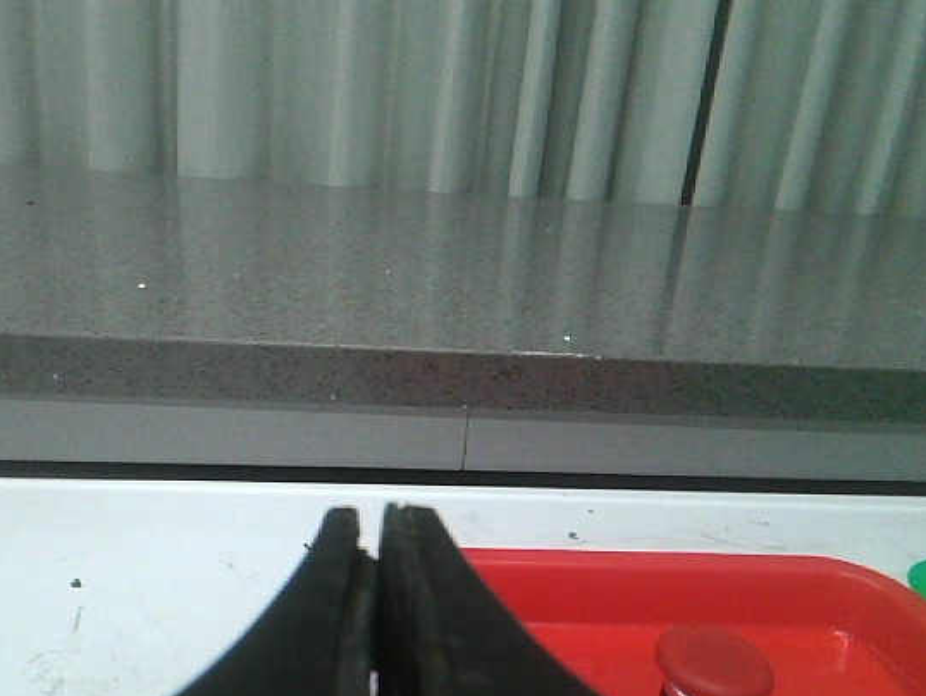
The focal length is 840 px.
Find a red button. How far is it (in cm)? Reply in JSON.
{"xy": [718, 676], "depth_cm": 28.1}
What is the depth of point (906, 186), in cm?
119.5
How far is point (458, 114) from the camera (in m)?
1.010
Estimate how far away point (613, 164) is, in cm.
106.7
